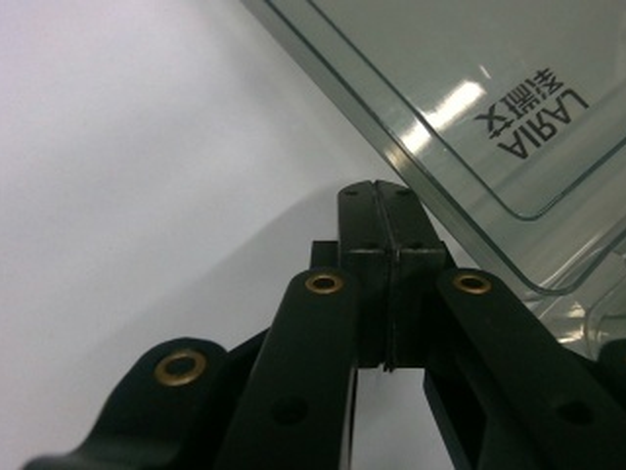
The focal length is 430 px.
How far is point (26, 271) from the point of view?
0.346ft

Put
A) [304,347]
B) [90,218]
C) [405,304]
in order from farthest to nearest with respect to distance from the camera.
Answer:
1. [90,218]
2. [405,304]
3. [304,347]

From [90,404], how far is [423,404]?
78mm

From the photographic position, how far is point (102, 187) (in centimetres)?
11.1

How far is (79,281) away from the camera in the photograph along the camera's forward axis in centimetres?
10.6

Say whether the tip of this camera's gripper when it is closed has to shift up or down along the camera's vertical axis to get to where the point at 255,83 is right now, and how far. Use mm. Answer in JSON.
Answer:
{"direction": "up", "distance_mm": 38}

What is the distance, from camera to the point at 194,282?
0.107 metres

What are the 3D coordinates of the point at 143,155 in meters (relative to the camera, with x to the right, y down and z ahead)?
(-0.044, -0.021, 0.114)

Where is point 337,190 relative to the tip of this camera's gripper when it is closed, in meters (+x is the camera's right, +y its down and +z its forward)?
(-0.006, -0.007, 0.008)

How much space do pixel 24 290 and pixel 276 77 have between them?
3.27 inches

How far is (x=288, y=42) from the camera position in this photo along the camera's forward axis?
0.121 meters

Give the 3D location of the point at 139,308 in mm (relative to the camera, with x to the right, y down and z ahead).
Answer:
(-41, 18, 105)

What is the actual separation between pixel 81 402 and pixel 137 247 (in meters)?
0.037

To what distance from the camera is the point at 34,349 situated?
10.2 cm

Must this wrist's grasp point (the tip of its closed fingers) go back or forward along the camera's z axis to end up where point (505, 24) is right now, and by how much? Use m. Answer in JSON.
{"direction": "forward", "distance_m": 0.020}

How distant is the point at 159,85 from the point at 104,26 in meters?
0.023

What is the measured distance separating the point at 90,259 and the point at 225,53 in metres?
0.066

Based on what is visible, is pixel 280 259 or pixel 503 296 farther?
pixel 280 259

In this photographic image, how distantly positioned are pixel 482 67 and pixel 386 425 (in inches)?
3.89

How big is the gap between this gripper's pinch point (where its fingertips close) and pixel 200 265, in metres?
0.042

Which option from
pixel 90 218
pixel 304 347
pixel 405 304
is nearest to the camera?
pixel 304 347

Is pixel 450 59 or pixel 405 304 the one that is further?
pixel 450 59

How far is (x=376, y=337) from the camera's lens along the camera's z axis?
86mm

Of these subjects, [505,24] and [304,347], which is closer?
[304,347]

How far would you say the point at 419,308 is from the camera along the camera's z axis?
83 mm

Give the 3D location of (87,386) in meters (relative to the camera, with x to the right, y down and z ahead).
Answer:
(-0.051, 0.035, 0.101)

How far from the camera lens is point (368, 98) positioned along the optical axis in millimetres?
111
